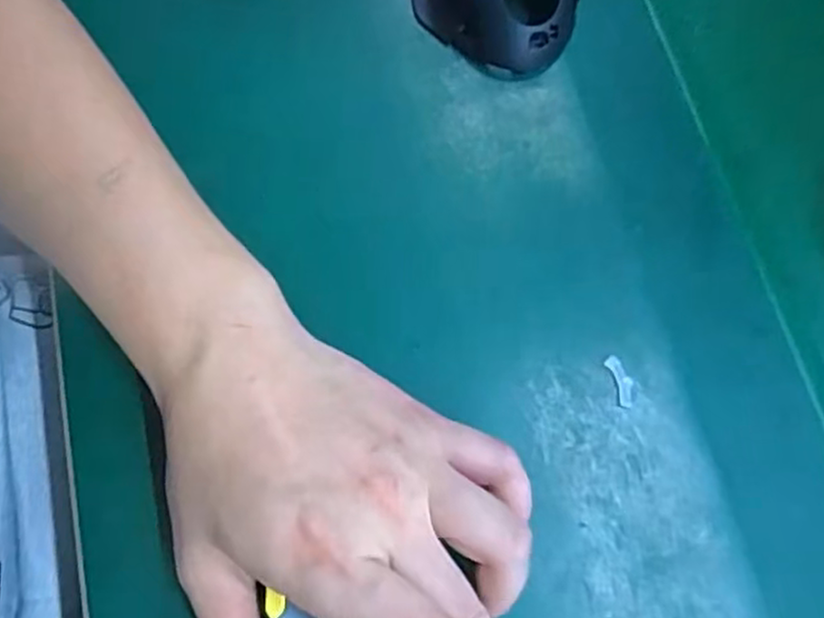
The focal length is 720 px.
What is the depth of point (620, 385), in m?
0.292
